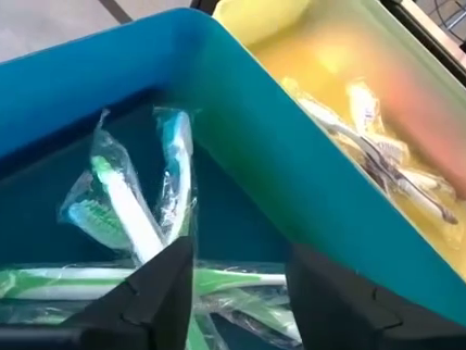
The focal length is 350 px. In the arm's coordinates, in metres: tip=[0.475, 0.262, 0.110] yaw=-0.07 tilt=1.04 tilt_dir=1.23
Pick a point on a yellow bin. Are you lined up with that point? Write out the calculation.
Yellow bin: pixel (380, 152)
Where the gripper would land if lowered straight down: (173, 318)
Gap right in the image ≈ 0.147 m
Gap up in the image ≈ 0.135 m
Image right, in the arm's axes = (cos(yaw), sin(yaw)) = (cos(-0.07), sin(-0.07)) = (0.998, -0.070)
Image up, in the arm's axes = (-sin(yaw), cos(yaw)) = (0.070, 0.998)
Move = gap right × image right + gap up × image up = 0.147 × (0.998, -0.070) + 0.135 × (0.070, 0.998) = (0.156, 0.124) m
Target = tip + move = (0.475, 0.262) + (0.156, 0.124) = (0.631, 0.386) m
Distance to move = √(0.156² + 0.124²) = 0.199 m
Lined up (within 0.02 m)? 0.199 ≥ 0.02, so no
